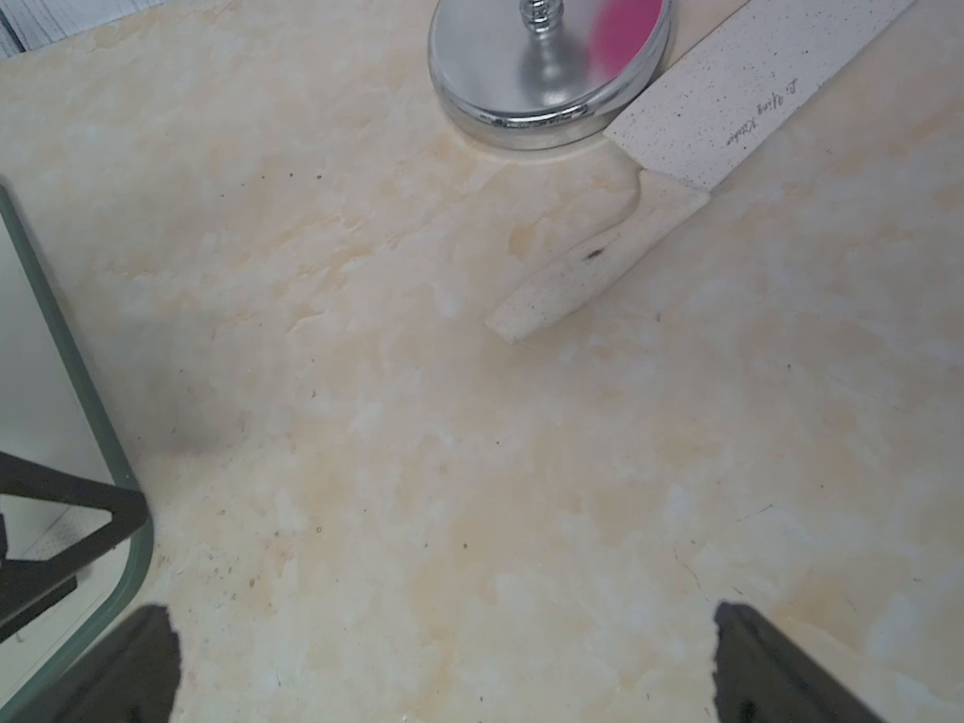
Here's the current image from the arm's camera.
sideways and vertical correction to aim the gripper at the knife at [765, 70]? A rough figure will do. Right: 162 millimetres, then up: 59 millimetres
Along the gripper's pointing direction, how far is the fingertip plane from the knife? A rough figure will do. 241 millimetres
